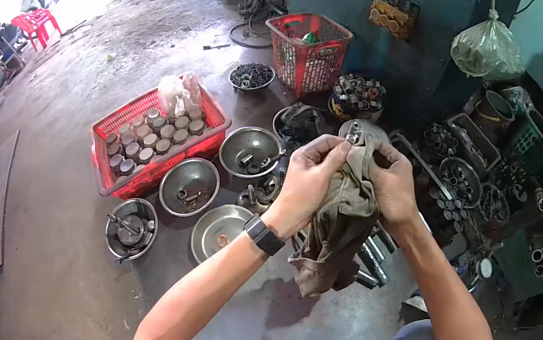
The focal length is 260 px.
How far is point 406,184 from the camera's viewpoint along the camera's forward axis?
0.278m

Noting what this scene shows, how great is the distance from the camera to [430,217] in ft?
2.259

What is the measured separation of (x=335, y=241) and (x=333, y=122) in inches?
22.05

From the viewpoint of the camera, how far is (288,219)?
0.931 ft

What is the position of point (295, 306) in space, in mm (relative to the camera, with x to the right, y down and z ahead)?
(67, 356, 605)

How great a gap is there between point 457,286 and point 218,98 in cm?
102.5

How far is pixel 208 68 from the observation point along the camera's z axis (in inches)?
46.27

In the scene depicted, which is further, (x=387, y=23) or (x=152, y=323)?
(x=387, y=23)

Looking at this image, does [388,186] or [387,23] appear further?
[387,23]

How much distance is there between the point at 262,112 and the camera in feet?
3.264

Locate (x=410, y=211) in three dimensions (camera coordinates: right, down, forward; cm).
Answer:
(16.3, 4.4, 26.4)

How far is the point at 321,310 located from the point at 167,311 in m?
0.477

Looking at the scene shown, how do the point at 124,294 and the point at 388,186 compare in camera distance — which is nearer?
the point at 388,186

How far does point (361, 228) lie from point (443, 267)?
0.132 metres

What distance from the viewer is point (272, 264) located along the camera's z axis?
0.676 m

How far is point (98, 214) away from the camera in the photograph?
74.3 centimetres

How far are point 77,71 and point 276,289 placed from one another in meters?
1.870

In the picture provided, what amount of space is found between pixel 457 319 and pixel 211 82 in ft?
3.782

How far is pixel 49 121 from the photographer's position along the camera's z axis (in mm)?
1085

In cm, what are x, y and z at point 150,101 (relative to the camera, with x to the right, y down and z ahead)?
(-45.9, -27.4, 88.2)

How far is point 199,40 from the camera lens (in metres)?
1.329
